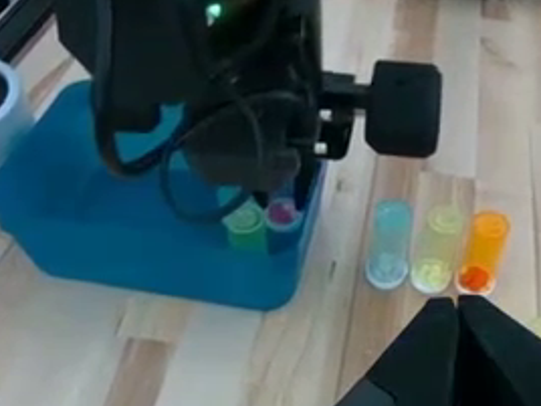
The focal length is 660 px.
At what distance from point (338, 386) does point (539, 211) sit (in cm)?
20.6

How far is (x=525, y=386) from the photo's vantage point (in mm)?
68

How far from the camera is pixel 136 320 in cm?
41.8

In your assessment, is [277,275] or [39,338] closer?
[277,275]

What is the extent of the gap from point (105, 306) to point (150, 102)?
0.646 ft

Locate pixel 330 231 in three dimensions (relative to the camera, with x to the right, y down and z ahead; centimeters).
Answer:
(4.3, 2.0, 45.8)

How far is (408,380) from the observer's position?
0.072 m

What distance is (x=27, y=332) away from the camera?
417mm

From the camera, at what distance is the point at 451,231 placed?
0.375 metres

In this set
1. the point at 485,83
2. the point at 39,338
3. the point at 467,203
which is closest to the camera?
the point at 39,338

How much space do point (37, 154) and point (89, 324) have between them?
0.114 m

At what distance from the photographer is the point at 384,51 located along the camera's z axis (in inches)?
23.82

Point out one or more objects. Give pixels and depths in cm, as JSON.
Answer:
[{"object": "pale blue bottle", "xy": [388, 243], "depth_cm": 39.4}]

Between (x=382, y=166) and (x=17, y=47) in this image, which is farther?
(x=17, y=47)

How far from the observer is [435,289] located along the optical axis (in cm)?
41.4

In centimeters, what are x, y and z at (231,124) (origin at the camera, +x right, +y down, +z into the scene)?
(-1.5, -3.4, 29.6)

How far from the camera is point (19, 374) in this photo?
398 mm

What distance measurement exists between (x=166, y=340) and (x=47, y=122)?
0.542 feet
